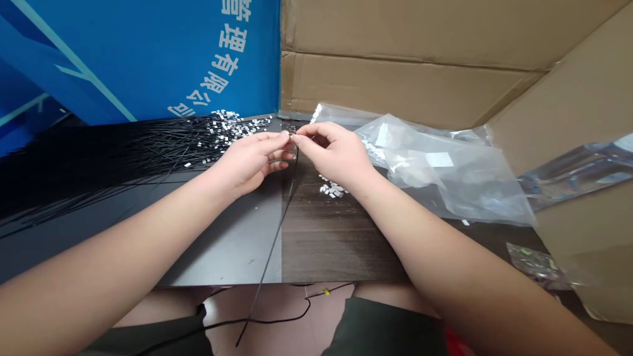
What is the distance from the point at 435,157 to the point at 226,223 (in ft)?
1.289

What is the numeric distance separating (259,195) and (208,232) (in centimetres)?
9.9

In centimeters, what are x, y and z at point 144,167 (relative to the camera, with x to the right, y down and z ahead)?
(-30.2, -2.4, 31.1)

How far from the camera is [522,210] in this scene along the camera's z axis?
288 mm

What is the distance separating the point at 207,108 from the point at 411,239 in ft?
1.580

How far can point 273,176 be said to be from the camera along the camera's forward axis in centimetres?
35.0

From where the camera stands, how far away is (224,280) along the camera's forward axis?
22.3 centimetres

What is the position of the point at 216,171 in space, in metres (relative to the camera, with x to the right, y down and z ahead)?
(-0.120, -0.010, 0.221)

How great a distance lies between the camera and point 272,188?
1.074ft

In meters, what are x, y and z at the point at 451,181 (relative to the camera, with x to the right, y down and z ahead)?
(0.213, 0.006, 0.347)

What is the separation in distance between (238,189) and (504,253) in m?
0.379

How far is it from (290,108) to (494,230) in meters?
0.470

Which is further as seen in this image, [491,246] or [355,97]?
[355,97]

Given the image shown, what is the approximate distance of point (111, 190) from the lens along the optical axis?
0.280 m

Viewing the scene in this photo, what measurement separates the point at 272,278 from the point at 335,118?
1.295 ft

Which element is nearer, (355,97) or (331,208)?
(331,208)

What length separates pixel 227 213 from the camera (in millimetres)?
288

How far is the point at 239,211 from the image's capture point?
29.0 cm

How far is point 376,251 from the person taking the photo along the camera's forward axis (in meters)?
0.280

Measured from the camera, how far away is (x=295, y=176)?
0.357 metres
